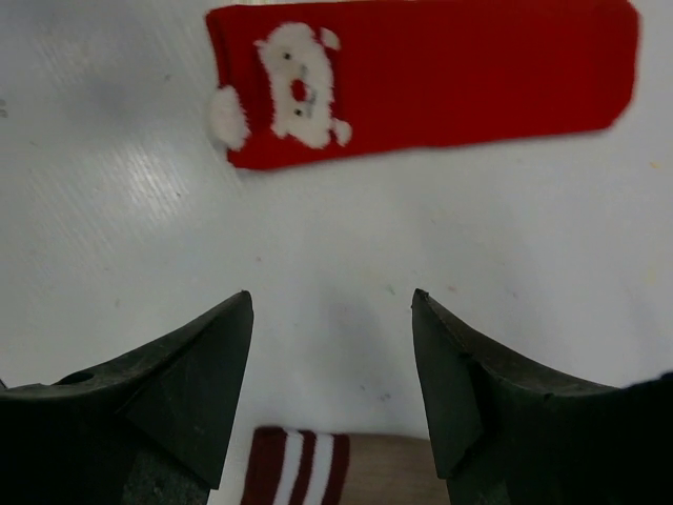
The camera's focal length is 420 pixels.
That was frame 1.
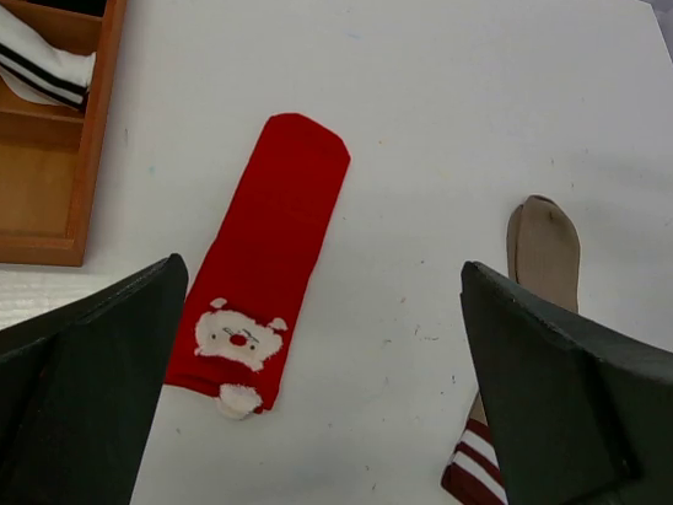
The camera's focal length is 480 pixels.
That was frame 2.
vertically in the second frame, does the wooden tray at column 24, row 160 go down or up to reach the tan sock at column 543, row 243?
Down.

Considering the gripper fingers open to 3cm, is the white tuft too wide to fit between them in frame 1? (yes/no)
No.

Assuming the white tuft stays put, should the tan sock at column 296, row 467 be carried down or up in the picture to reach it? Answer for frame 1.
Up.

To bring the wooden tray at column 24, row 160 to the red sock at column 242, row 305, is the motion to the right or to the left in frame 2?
Right.

